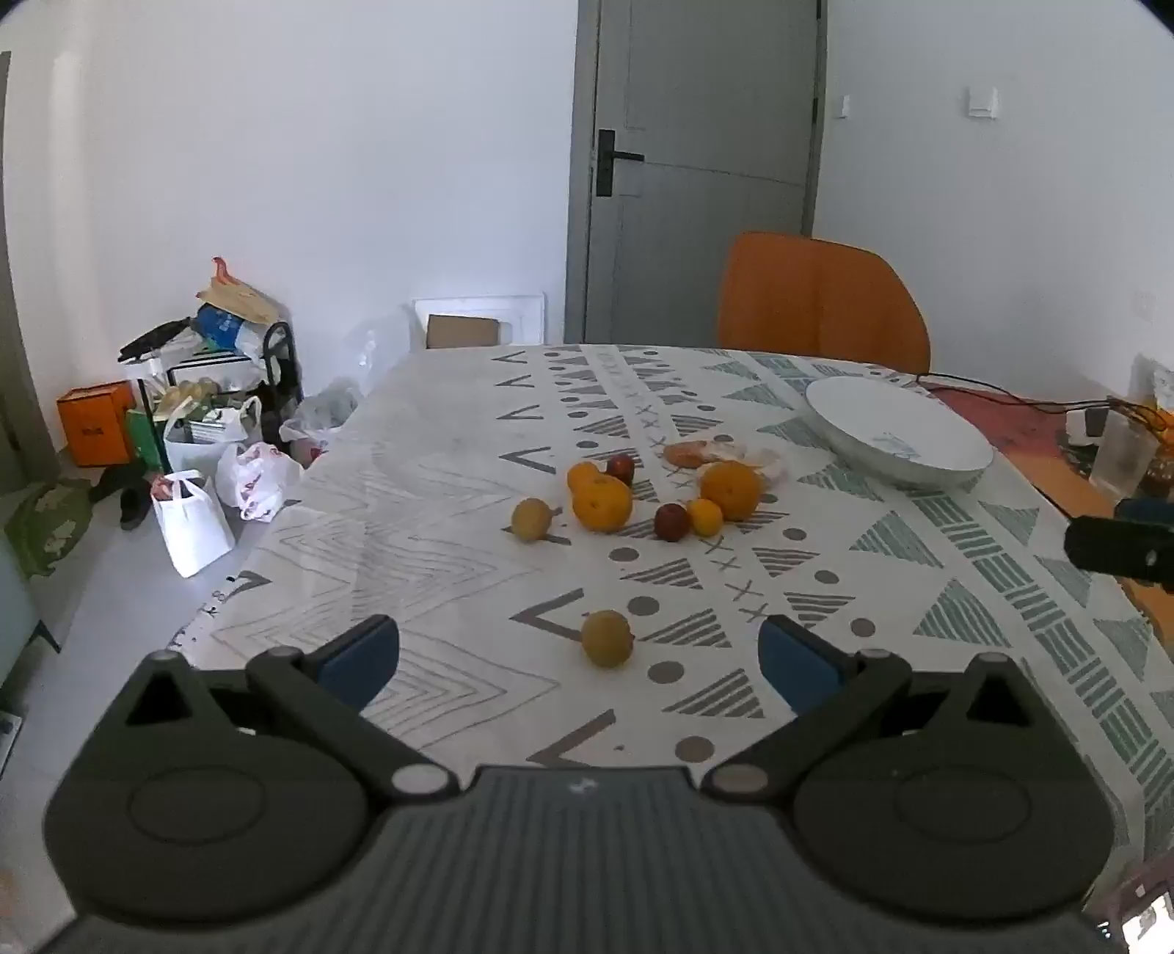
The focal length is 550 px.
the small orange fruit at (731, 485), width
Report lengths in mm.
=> 44 mm
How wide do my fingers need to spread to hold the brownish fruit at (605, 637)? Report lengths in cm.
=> 2.6 cm
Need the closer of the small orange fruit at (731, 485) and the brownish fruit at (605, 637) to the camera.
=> the brownish fruit
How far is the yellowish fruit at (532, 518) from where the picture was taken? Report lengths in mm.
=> 351 mm
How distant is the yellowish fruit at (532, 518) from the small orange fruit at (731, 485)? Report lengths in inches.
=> 5.5 in
